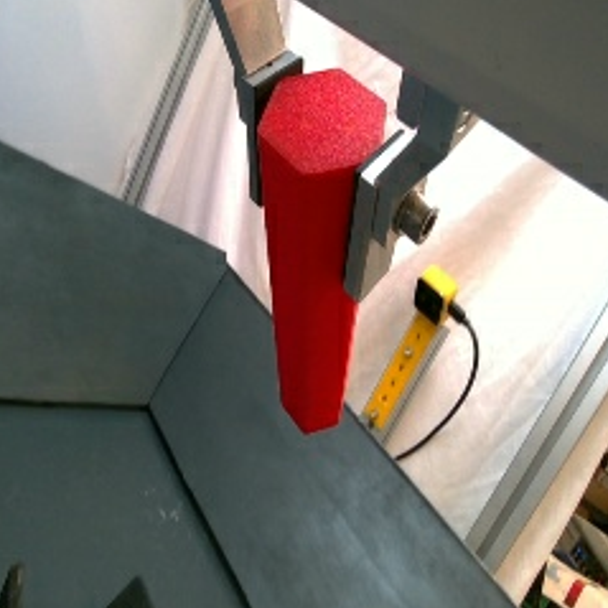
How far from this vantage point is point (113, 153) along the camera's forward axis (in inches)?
39.00

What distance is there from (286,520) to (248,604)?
73 mm

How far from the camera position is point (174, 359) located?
1.861ft

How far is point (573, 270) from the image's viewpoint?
0.490 meters

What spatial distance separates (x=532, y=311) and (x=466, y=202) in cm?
14.4

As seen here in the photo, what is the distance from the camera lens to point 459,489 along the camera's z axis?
1.715 feet

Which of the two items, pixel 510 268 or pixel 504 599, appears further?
pixel 510 268

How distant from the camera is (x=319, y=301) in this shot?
0.515 feet

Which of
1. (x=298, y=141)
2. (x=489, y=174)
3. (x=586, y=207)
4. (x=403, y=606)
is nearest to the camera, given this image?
(x=298, y=141)

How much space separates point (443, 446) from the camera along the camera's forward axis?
0.541m

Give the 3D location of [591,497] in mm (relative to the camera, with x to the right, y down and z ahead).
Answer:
(2878, 1455, 4048)

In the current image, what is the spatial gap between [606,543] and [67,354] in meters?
1.443

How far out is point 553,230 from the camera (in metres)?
0.509

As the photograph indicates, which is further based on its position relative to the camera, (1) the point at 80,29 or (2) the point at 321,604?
(1) the point at 80,29

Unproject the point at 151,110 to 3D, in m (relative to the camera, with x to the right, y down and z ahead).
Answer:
(-0.394, -0.374, 1.012)

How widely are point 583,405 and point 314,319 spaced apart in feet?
1.321

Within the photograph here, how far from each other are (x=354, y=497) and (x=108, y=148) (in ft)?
2.913

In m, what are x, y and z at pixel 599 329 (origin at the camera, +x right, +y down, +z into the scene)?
(0.320, 0.021, 0.439)

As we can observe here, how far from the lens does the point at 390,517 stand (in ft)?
1.443

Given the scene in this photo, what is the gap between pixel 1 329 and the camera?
0.394 meters

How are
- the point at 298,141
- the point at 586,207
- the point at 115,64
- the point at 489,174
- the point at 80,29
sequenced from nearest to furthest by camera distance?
1. the point at 298,141
2. the point at 586,207
3. the point at 489,174
4. the point at 80,29
5. the point at 115,64

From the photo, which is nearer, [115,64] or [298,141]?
[298,141]

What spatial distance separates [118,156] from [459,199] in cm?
83.3
